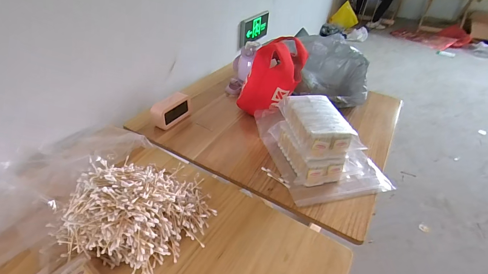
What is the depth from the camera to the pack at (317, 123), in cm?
76.8
